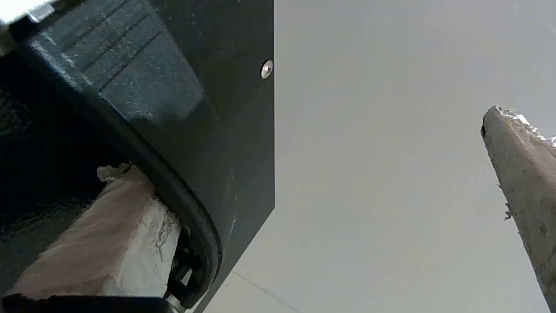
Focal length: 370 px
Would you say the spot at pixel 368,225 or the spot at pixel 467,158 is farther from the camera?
The spot at pixel 368,225 is the farther one.
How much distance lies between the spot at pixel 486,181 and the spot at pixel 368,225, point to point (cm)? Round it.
Around 12 cm.
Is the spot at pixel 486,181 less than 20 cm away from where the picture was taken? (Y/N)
N
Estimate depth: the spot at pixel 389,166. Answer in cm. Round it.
Roughly 34 cm.
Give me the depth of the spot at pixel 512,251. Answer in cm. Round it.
Looks like 32 cm.
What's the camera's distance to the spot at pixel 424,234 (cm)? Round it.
Somewhere near 35 cm.
